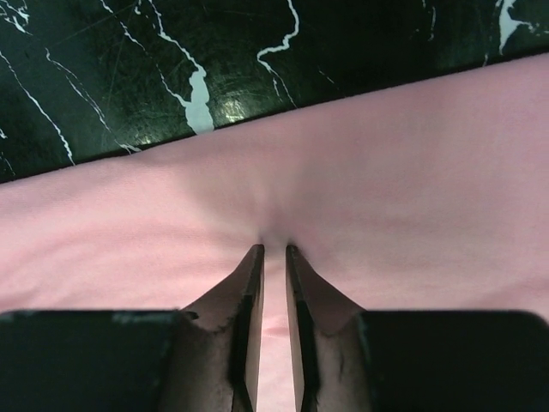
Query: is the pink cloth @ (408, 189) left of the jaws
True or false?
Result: false
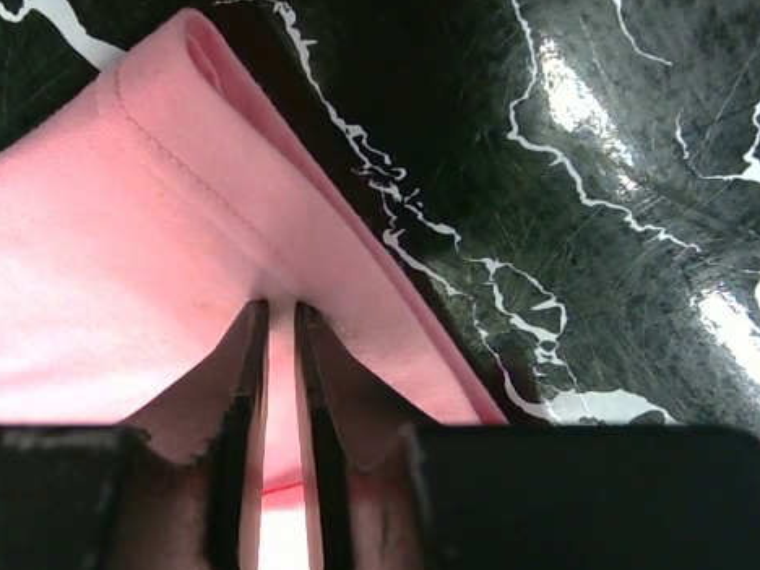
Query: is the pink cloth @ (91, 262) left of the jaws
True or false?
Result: true
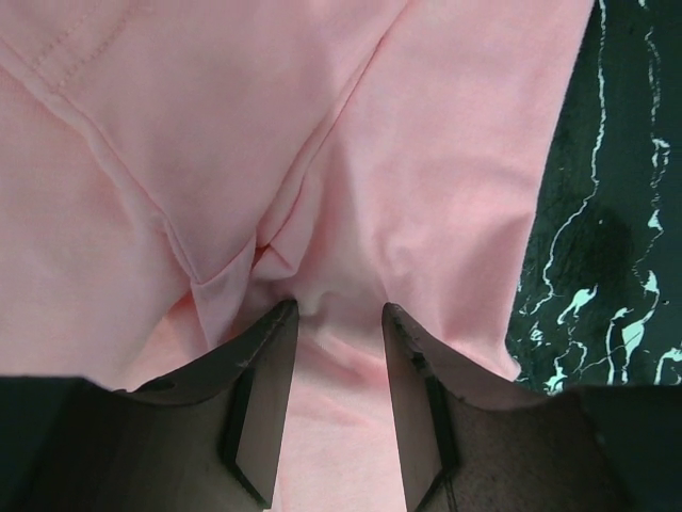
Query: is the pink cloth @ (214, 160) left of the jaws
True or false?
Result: true
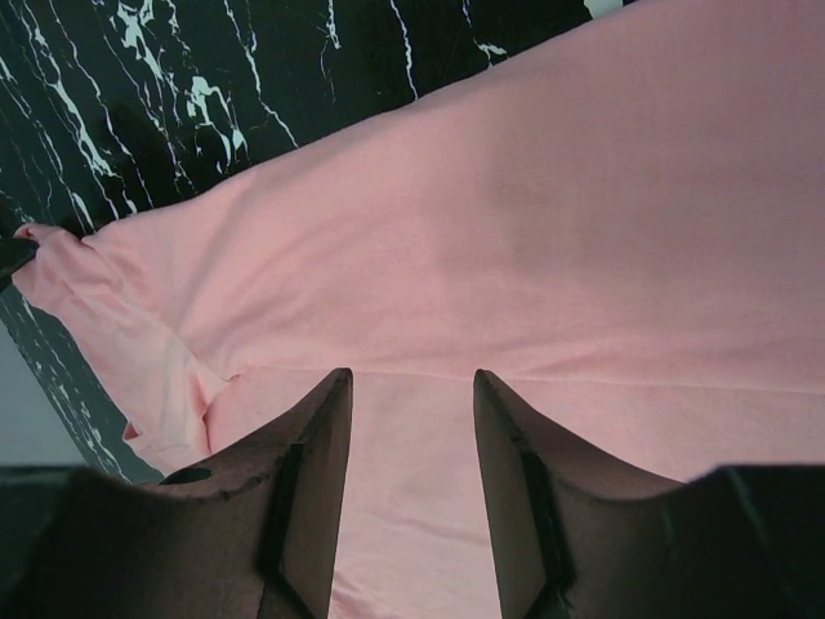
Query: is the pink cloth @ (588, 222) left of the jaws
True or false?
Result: false
